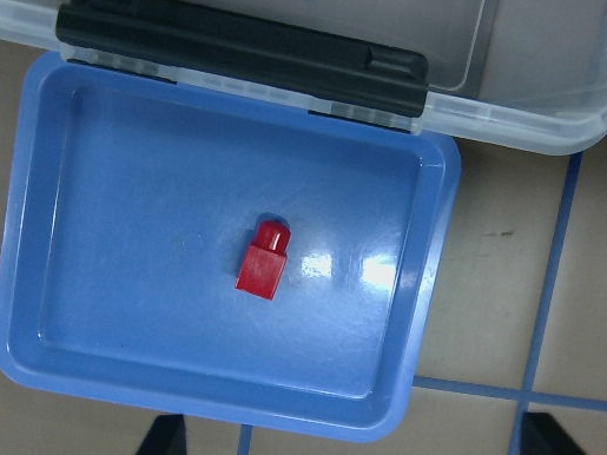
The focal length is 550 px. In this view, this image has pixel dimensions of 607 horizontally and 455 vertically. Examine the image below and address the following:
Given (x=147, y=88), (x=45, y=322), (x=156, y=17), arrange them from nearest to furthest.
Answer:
(x=156, y=17) → (x=147, y=88) → (x=45, y=322)

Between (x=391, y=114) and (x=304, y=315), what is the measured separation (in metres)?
0.24

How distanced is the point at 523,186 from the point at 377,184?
0.402 feet

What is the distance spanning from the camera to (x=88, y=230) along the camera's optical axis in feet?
1.48

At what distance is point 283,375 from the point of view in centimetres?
47.0

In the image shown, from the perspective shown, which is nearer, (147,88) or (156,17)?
(156,17)

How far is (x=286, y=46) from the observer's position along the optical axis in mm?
265

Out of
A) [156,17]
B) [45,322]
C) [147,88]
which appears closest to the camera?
[156,17]

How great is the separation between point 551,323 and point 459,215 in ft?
0.42

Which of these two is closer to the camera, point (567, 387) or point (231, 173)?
point (231, 173)

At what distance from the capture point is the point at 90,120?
0.44 meters

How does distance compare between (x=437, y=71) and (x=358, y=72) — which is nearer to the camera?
(x=358, y=72)

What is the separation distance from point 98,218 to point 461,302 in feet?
1.02

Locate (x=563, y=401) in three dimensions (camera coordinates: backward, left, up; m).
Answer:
(-0.480, -0.231, -0.154)

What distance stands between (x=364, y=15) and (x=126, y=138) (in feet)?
0.69

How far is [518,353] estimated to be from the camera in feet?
1.55

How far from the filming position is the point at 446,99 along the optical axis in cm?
26.9

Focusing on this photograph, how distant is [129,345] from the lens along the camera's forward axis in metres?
0.46

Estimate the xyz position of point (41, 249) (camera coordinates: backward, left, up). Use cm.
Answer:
(-44.4, 21.1, -1.8)

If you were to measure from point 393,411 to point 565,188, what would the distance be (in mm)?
235

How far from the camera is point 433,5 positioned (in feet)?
1.39

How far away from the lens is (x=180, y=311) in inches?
18.14

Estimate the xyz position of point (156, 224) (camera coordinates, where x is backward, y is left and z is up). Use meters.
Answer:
(-0.450, 0.121, 0.002)
